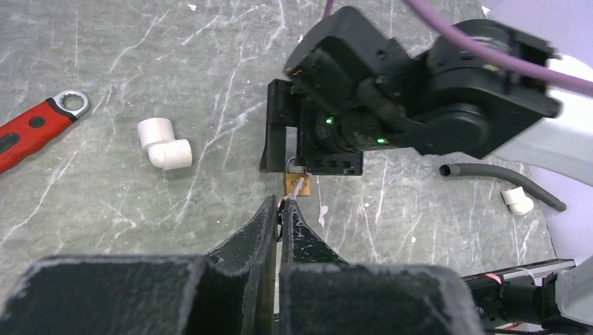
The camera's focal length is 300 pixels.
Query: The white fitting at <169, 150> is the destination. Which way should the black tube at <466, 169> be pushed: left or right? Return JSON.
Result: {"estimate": "left"}
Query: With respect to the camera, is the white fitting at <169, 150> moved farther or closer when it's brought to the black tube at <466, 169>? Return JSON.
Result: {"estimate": "farther"}
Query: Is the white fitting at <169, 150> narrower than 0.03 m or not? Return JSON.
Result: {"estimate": false}
